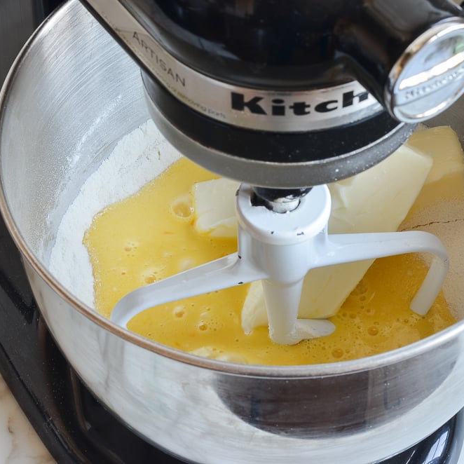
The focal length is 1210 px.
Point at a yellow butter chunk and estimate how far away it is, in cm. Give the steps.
Location: (353, 215)
Opposite edges: (250, 331), (418, 152)
Apparent size = sqrt((418 - 250)^2 + (331 - 152)^2) = 245 px
True size: about 10.0 cm
Depth = focal length * true size / apparent size = 1210 * 10.0 / 245 = 49.4 cm
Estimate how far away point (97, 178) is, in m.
0.525
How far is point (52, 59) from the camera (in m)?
0.458
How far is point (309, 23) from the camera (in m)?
0.329
